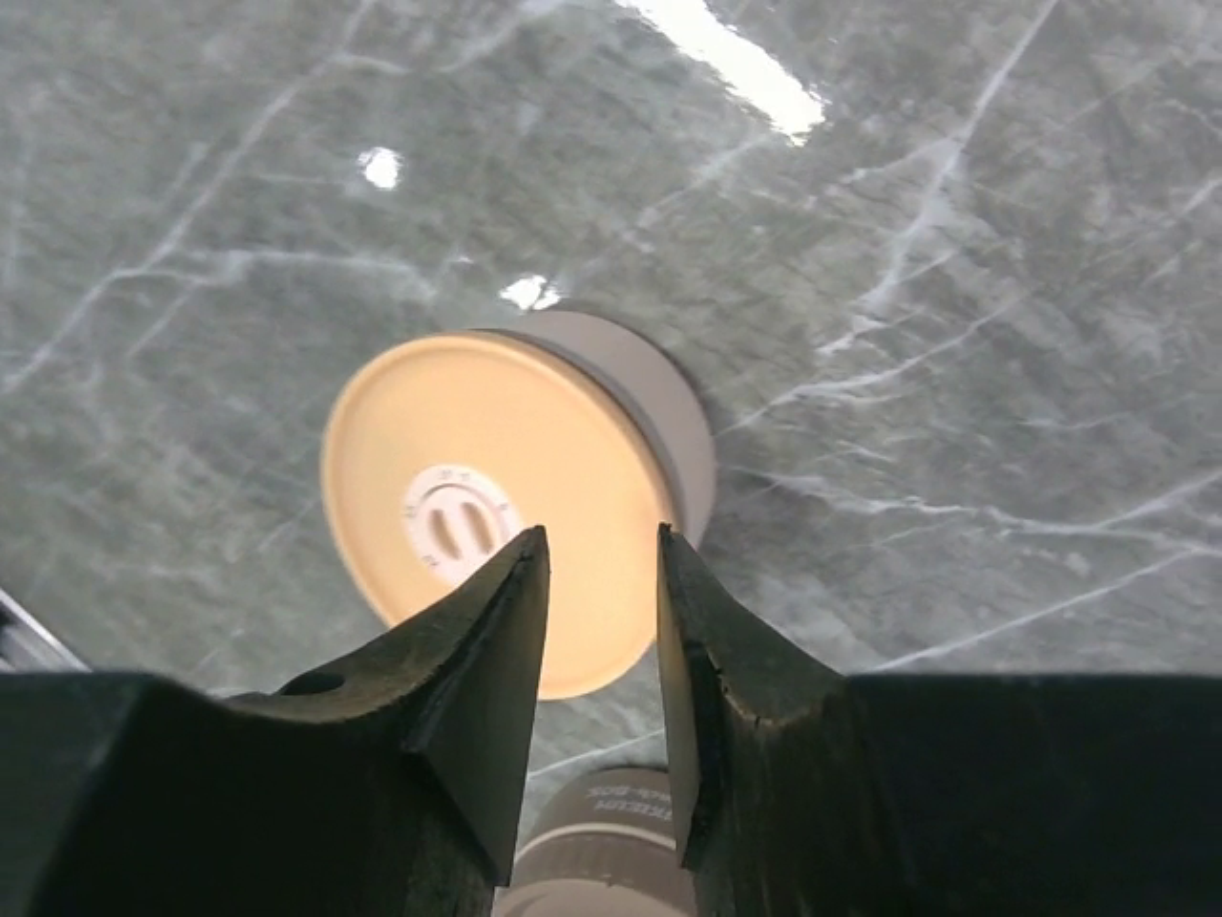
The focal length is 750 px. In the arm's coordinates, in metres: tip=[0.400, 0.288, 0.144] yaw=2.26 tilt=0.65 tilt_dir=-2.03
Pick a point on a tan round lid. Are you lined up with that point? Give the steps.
Tan round lid: at (468, 438)
Where the gripper would land if lowered straight down: (667, 468)
Offset right in the image ~ -0.059 m
Offset up in the image ~ 0.003 m
Image right, in the arm's axes = (cos(yaw), sin(yaw)) = (cos(2.26), sin(2.26)) = (-0.636, 0.772)
Image up, in the arm's axes = (-sin(yaw), cos(yaw)) = (-0.772, -0.636)
Move = offset right * image right + offset up * image up = -0.059 * (-0.636, 0.772) + 0.003 * (-0.772, -0.636) = (0.035, -0.047) m
New position = tip + move = (0.400, 0.288) + (0.035, -0.047) = (0.435, 0.241) m
Length of the move = sqrt(0.035**2 + (-0.047)**2) = 0.059 m
Lined up (within 0.02 m)? 0.059 >= 0.02, so no
